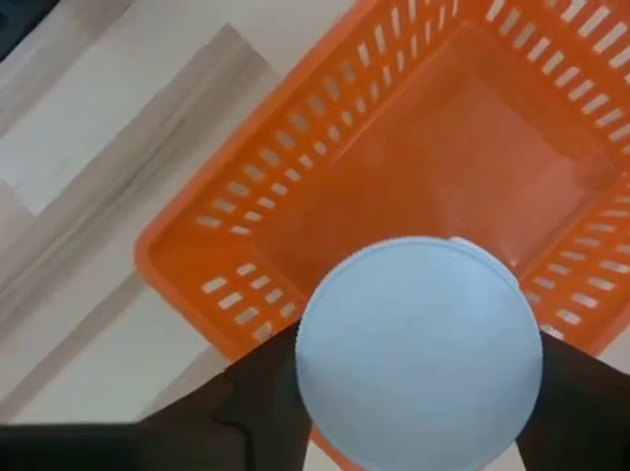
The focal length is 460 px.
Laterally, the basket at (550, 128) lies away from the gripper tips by 6 centimetres right.
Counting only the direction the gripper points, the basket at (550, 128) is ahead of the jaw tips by 8 centimetres.
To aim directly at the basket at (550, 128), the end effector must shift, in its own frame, up.
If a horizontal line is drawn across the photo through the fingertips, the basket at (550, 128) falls above it.
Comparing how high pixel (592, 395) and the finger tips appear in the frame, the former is lower.
